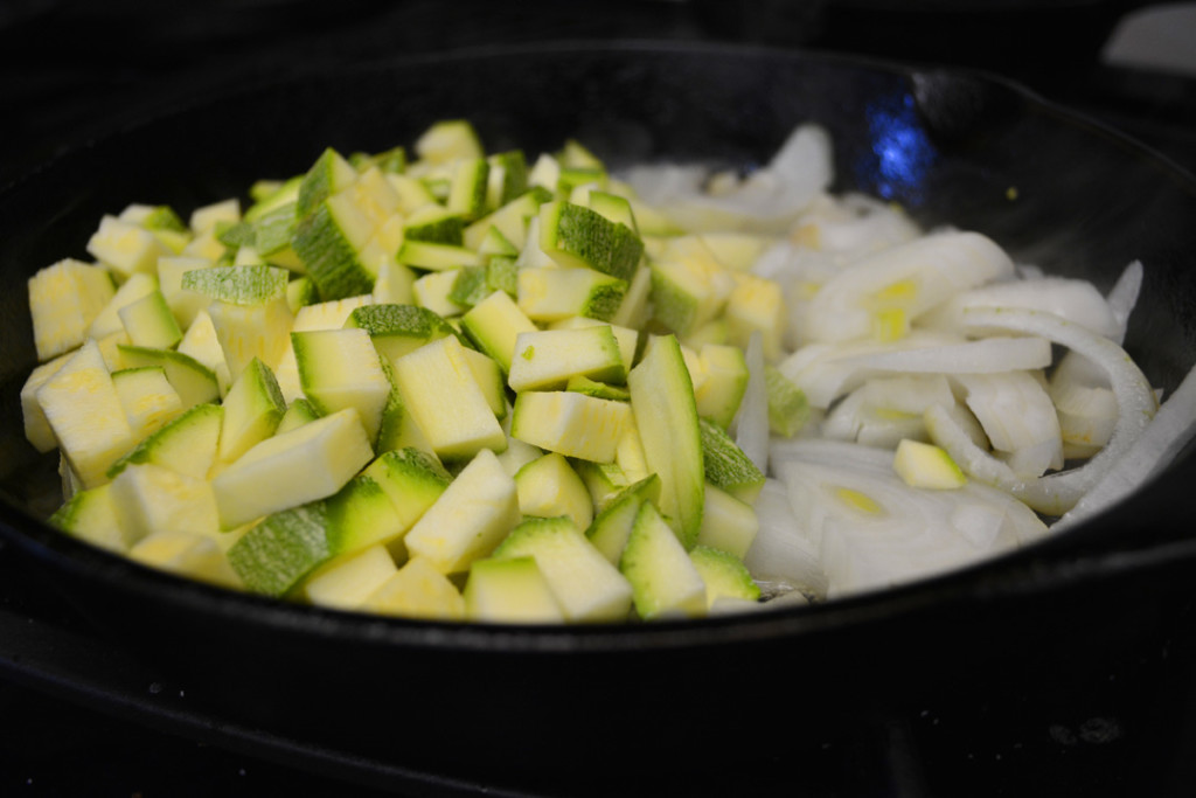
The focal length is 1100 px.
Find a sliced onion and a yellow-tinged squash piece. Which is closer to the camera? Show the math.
Sliced onion: pixel (891, 518), depth ≈ 22.7 cm
Yellow-tinged squash piece: pixel (293, 467), depth ≈ 19.1 cm
Depths: 19.1 < 22.7
Answer: yellow-tinged squash piece
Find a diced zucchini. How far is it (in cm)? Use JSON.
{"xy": [669, 434], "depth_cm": 22.3}
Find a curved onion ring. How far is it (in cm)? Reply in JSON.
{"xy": [1118, 442], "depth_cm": 23.3}
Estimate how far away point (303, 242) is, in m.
0.253
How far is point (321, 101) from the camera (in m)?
0.342
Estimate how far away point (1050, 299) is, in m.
0.263
